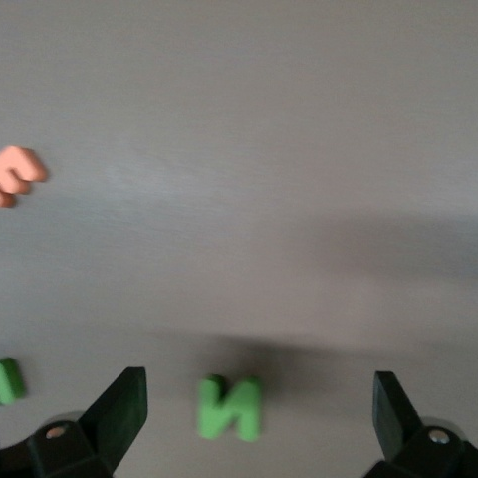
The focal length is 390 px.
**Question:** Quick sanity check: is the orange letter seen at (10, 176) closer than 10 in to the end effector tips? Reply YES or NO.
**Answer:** YES.

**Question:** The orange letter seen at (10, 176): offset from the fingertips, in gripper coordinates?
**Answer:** Left: 5.3 in / up: 3.7 in / forward: 1.7 in.

